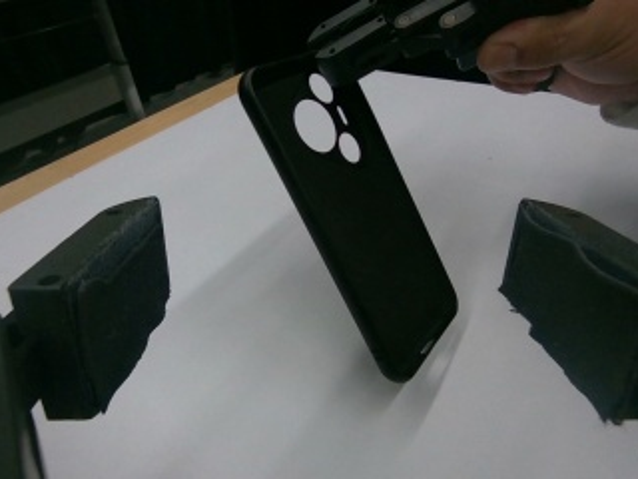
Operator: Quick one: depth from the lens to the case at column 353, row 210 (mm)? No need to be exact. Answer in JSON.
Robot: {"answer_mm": 217}
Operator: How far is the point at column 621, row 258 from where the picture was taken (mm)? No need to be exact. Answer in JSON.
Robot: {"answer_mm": 75}
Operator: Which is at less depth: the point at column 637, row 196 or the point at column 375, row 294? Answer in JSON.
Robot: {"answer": "point at column 375, row 294"}
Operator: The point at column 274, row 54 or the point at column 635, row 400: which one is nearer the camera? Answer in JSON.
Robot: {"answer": "point at column 635, row 400"}
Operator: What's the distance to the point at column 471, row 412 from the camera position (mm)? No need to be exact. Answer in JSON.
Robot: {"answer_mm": 222}
